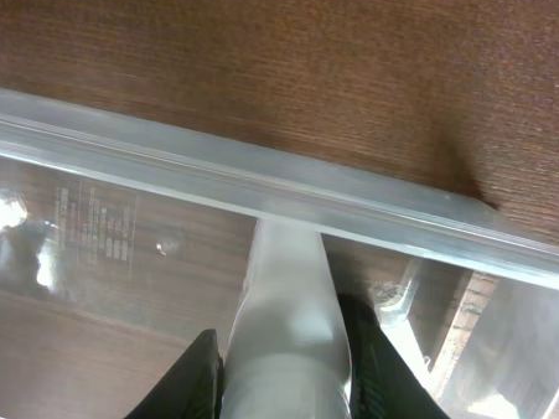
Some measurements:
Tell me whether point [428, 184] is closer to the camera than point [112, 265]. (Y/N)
Y.
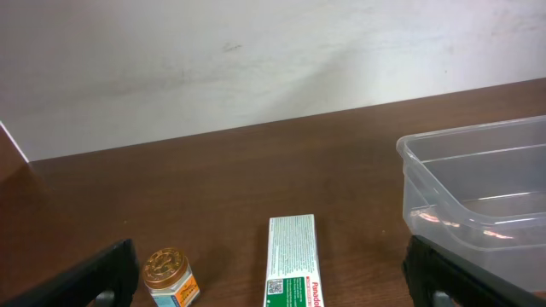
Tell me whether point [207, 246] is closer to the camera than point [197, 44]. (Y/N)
Y.
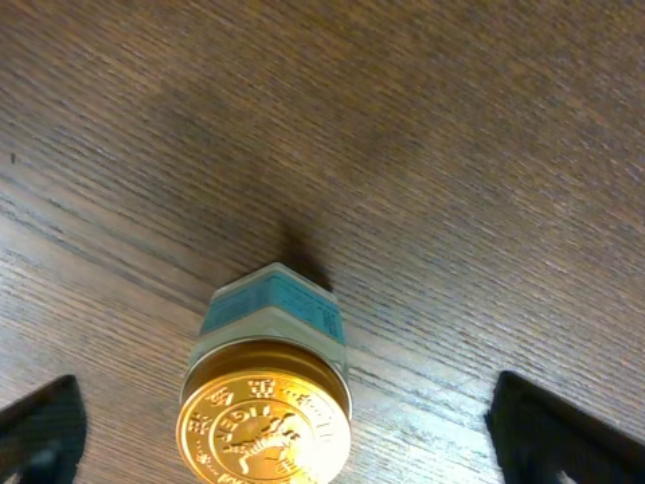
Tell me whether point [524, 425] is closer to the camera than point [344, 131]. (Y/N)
Y.
